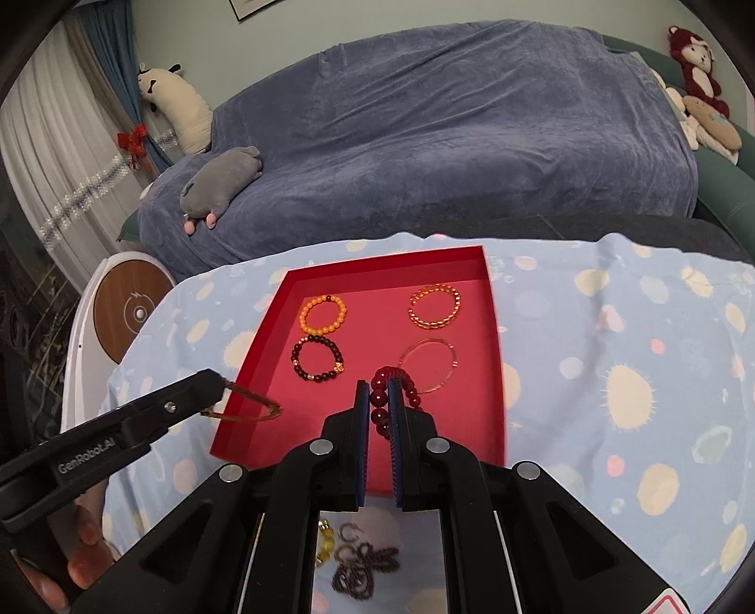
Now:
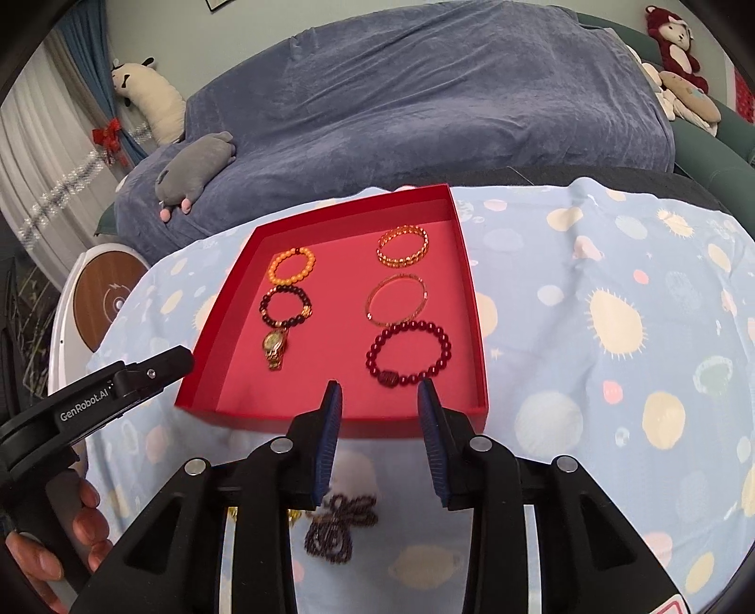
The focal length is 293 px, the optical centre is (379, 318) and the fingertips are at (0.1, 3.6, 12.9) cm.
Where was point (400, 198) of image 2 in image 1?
[434, 255]
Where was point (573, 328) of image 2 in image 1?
[589, 405]
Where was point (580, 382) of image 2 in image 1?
[588, 457]
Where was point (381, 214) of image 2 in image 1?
[415, 270]
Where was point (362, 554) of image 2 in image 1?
[382, 593]
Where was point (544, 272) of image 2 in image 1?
[567, 342]
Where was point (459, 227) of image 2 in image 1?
[489, 288]
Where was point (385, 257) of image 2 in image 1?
[417, 318]
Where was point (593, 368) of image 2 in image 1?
[602, 444]
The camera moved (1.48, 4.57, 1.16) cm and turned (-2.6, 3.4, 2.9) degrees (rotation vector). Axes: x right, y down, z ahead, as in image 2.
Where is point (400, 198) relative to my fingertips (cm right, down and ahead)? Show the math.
Same point in image 1: (434, 255)
Lens distortion: too large to triangulate
Estimated depth: about 29.6 cm
Right of the camera: about 2.3 cm
Down from the camera: about -12.9 cm
Offset = (right, down, depth) - fingertips = (2.3, -12.9, 29.6) - (0.1, 3.6, 12.9) = (2.2, -16.5, 16.7) cm
If I closed now, would that point be between the fingertips? no
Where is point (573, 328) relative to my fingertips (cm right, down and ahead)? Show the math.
Same point in image 1: (589, 405)
Lens distortion: too large to triangulate
Estimated depth: about 18.9 cm
Right of the camera: about 14.9 cm
Down from the camera: about 0.8 cm
Offset = (right, down, depth) - fingertips = (14.9, 0.8, 18.9) - (0.1, 3.6, 12.9) = (14.8, -2.8, 6.0) cm
If I closed now, would that point be between the fingertips? no
